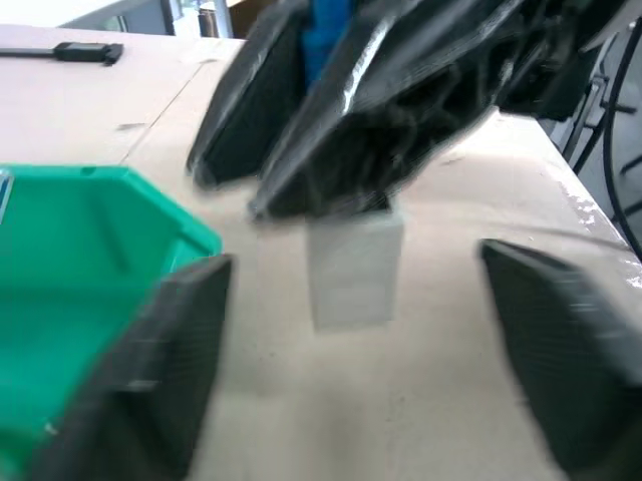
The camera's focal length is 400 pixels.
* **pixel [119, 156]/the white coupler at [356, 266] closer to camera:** The white coupler at [356, 266].
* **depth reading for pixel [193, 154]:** 81 mm.
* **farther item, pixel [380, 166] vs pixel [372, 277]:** Pixel [372, 277].
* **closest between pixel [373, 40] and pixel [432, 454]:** Pixel [373, 40].
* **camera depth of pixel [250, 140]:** 84 mm.
